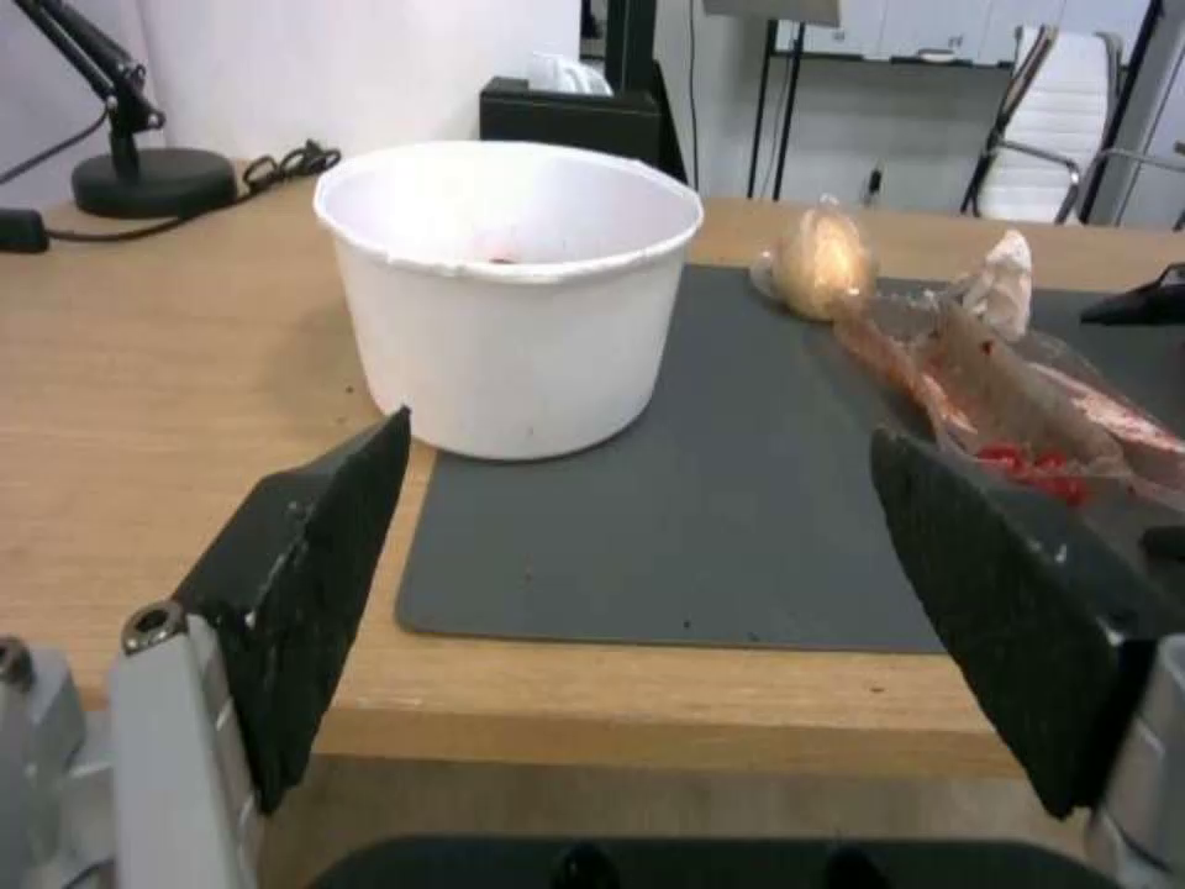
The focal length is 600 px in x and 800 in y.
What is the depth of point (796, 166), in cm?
303.5
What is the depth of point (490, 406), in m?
0.319
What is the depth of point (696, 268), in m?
0.598
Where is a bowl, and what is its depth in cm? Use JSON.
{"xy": [506, 284], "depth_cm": 27.8}
